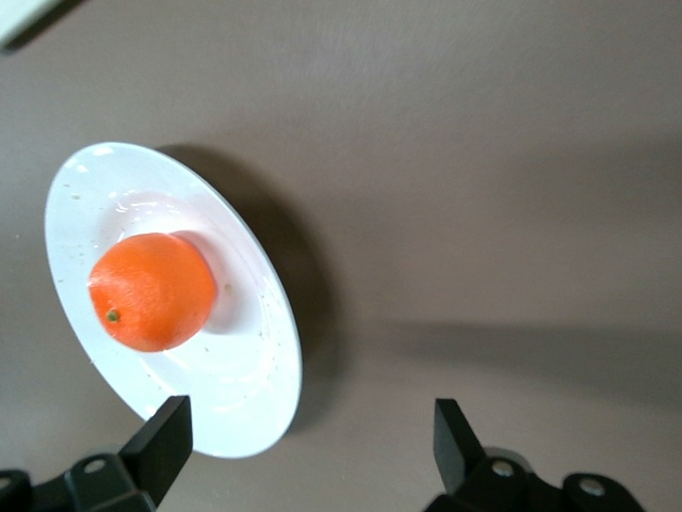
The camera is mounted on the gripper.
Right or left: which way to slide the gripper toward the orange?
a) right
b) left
b

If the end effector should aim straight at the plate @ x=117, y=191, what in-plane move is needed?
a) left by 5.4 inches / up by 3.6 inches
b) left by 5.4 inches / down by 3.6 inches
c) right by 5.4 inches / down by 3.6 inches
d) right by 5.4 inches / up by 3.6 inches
a

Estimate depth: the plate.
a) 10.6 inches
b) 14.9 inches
a

